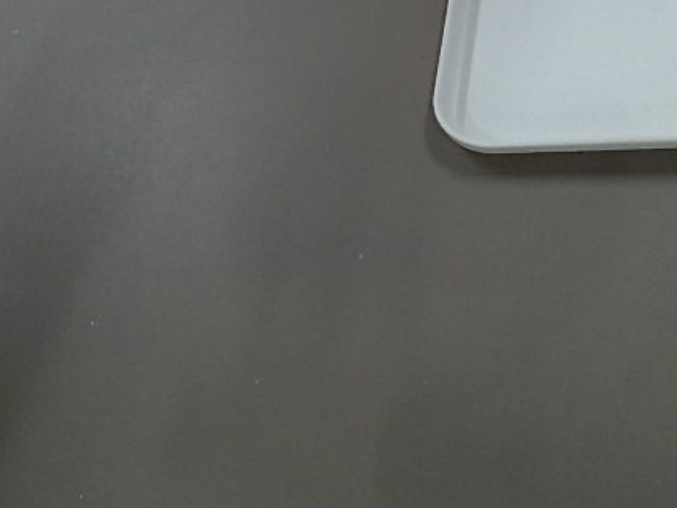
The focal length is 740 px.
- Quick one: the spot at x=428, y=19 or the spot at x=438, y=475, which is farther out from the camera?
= spot at x=428, y=19
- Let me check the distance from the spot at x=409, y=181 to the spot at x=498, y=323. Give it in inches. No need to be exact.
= 4
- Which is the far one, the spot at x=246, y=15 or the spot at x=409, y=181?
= spot at x=246, y=15
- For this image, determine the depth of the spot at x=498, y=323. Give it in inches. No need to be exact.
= 13
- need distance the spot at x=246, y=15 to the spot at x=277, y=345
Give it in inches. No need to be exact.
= 9
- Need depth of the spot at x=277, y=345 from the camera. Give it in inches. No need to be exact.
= 14
